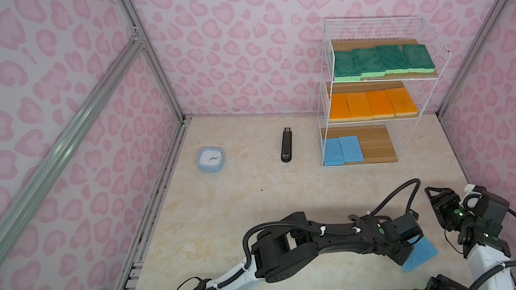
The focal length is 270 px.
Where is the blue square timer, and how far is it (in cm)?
(210, 160), 103.8 cm
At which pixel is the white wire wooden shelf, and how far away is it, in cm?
(379, 76), 74.1 cm
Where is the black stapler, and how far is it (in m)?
(287, 136), 1.139 m
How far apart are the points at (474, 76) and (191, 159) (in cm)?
114.6
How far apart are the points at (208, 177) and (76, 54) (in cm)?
54.5
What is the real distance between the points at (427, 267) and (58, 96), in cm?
109.8
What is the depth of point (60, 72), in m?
0.664
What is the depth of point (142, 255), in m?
0.870
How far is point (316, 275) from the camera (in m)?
0.814
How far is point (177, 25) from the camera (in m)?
0.947
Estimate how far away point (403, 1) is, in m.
0.898
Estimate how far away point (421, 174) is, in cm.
103.6
